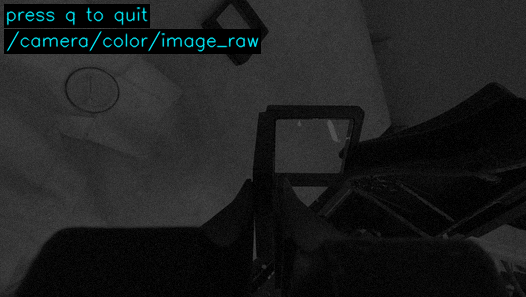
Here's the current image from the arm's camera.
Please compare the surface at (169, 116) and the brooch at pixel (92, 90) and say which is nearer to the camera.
The brooch at pixel (92, 90)
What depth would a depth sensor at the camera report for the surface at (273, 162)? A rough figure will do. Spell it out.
Five inches
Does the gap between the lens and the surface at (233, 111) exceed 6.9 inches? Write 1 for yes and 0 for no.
1
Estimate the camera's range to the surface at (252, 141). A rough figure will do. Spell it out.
Fifteen inches
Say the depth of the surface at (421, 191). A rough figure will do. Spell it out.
Seven inches
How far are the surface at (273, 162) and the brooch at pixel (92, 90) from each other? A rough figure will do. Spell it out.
Eight inches
